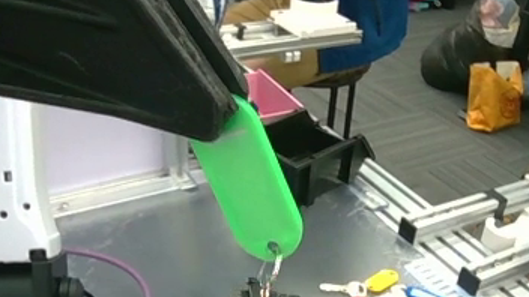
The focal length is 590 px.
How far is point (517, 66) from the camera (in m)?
2.953
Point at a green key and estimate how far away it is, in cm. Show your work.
Pixel: (239, 162)
Edge pixels: (225, 131), (282, 255)
Apparent span = √((282 - 225)² + (255 - 131)²) = 136 px
Physical span ≈ 3.8 cm
Distance from the camera = focal length × physical span / apparent span = 590 × 3.8 / 136 = 16.5 cm
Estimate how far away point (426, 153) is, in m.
2.696
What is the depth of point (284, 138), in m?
0.877
